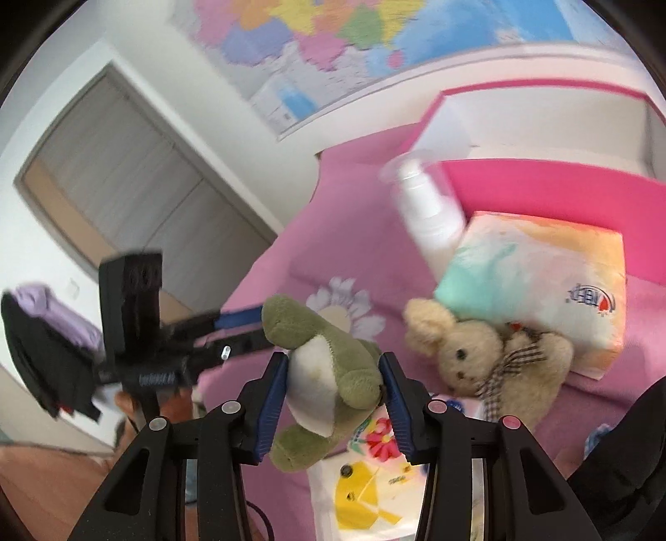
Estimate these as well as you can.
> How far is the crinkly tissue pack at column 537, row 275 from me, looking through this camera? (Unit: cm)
11.0
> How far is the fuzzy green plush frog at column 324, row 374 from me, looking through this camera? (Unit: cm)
10.3
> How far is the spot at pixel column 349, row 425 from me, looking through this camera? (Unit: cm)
10.4
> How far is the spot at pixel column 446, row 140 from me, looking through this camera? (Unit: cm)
24.5
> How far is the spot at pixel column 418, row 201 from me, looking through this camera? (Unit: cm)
15.9
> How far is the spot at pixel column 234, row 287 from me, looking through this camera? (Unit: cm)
141.3
